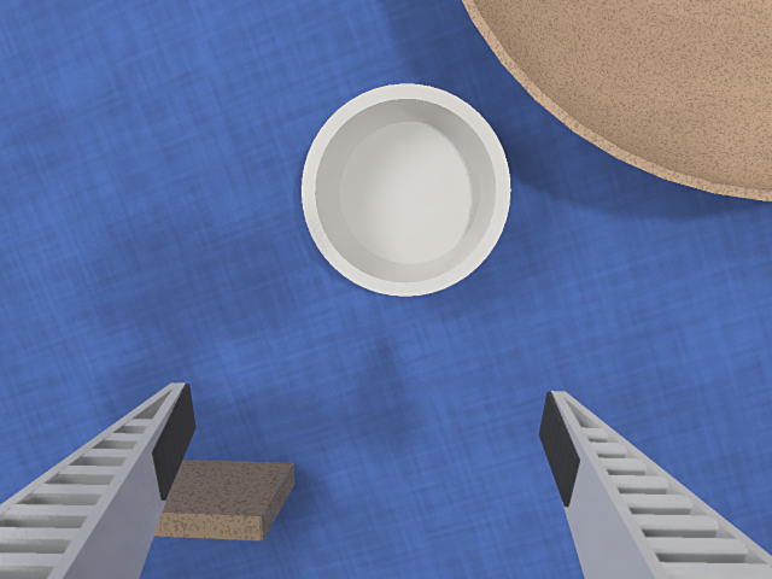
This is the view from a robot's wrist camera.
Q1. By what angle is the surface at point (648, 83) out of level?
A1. 38 deg

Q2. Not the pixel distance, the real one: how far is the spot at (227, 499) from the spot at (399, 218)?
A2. 12.7 centimetres

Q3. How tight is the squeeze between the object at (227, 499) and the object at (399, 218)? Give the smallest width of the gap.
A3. 8.9 centimetres

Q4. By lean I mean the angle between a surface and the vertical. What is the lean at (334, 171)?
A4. 16 deg

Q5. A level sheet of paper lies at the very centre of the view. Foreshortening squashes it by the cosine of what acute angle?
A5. 10 deg

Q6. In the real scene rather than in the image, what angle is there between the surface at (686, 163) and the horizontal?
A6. 59 deg

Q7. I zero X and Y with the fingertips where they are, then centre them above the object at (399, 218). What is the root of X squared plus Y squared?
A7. 4.1 centimetres

